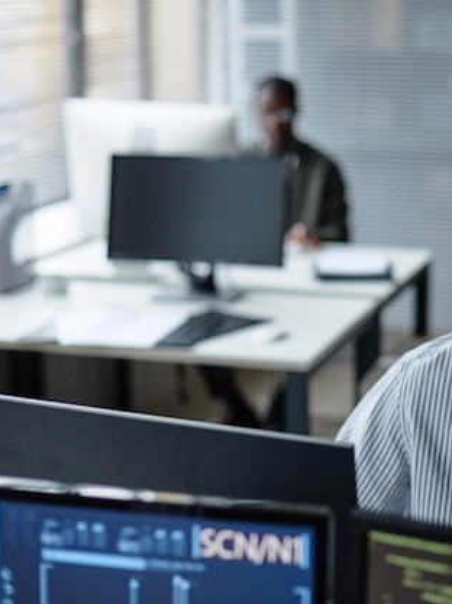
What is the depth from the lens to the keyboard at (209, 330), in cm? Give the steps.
Edge pixels: (155, 345), (247, 316)
Physical size parallel to the image plane: about 26.9 cm
Apparent size = sqrt((247 - 155)^2 + (345 - 316)^2) = 96 px
Focal length: about 1290 px
Depth = focal length * physical size / apparent size = 1290 * 26.9 / 96 = 361.5 cm
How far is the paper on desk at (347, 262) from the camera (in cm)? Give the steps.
Edge pixels: (312, 264), (392, 264)
Physical size parallel to the image plane: about 25.4 cm
Apparent size = 392 - 312 = 80 px
Depth = focal length * physical size / apparent size = 1290 * 25.4 / 80 = 409.6 cm
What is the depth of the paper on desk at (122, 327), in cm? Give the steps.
Edge pixels: (54, 322), (179, 325)
Physical size parallel to the image plane: about 34.5 cm
Apparent size = sqrt((179 - 54)^2 + (325 - 322)^2) = 125 px
Depth = focal length * physical size / apparent size = 1290 * 34.5 / 125 = 356.0 cm
